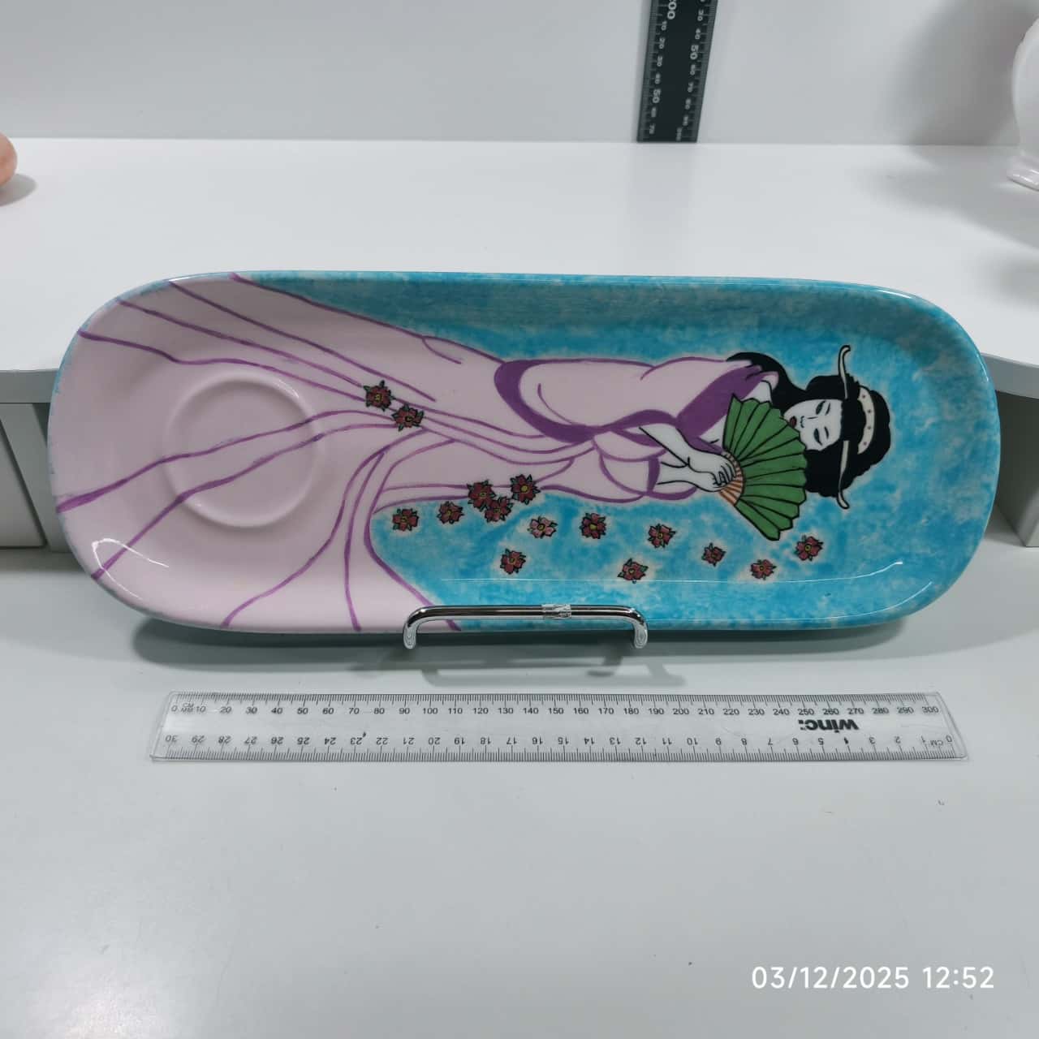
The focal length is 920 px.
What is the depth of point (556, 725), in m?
0.36
